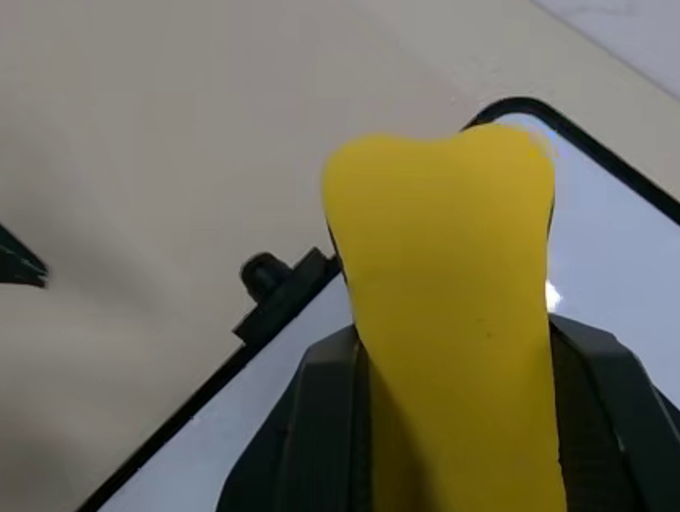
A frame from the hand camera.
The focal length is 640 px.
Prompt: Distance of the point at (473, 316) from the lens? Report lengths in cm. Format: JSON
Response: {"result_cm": 9.0}

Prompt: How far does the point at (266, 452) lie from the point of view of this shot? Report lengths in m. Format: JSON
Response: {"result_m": 0.071}

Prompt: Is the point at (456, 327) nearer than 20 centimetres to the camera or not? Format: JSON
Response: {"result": true}

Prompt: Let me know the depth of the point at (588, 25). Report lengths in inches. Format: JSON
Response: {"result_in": 9.2}

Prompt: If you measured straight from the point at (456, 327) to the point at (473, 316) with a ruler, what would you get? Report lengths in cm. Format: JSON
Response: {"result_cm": 0.3}

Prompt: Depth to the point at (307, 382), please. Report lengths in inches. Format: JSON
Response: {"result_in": 3.1}

